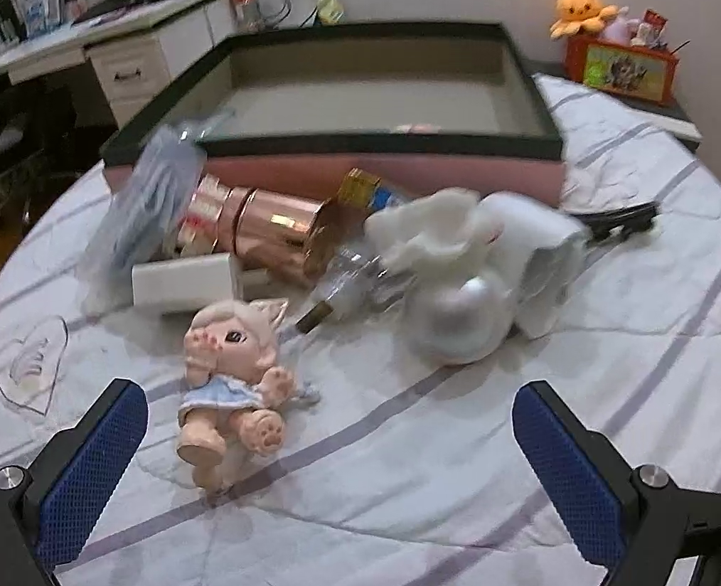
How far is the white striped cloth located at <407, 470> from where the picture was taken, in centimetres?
15.4 centimetres
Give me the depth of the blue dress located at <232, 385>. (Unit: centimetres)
15.0 centimetres
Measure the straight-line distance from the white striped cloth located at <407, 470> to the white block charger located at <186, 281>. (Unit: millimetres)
123 millimetres
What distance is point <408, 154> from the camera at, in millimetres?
211 millimetres
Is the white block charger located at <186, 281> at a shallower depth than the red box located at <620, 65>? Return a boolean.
True
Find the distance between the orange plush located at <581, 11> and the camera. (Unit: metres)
0.902 metres
